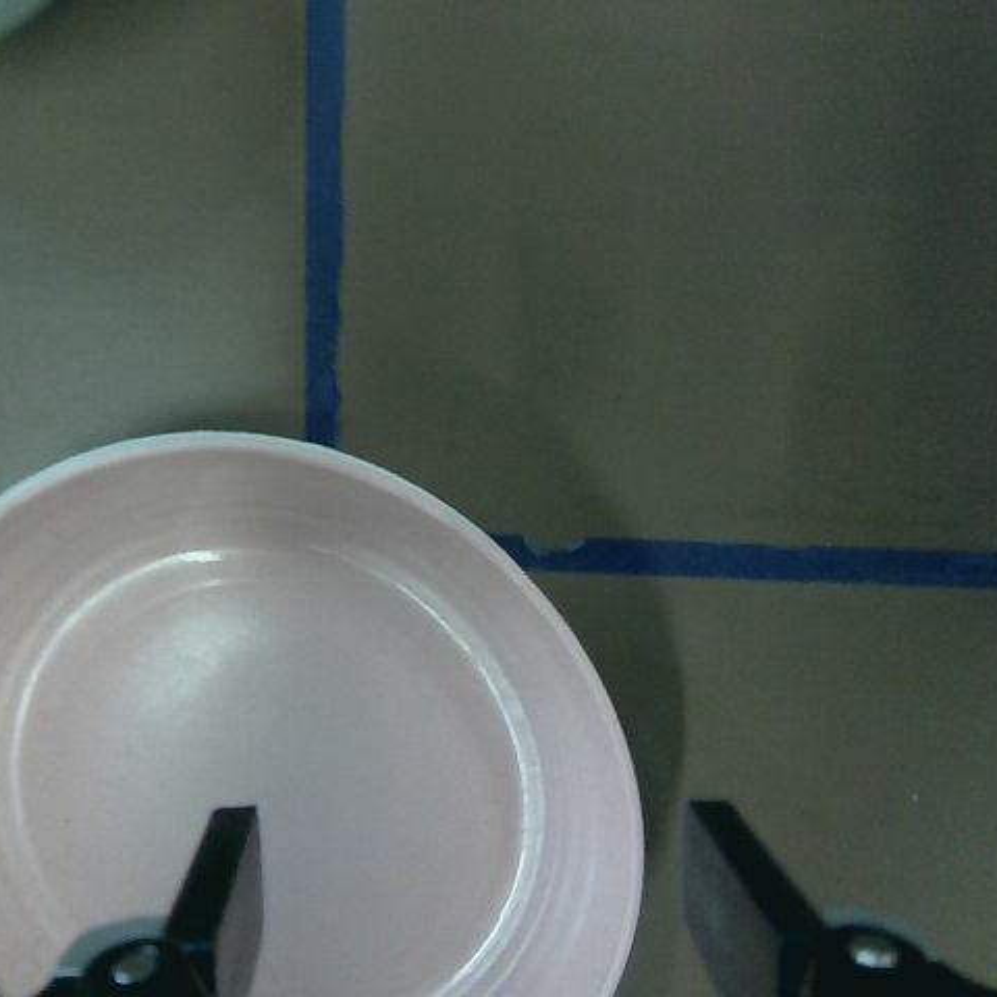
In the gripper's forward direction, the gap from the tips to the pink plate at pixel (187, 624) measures 10.4 cm.
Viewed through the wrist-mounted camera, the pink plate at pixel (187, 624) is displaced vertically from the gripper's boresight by 1.3 cm up.
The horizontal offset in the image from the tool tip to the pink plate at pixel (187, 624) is 6.9 cm left.
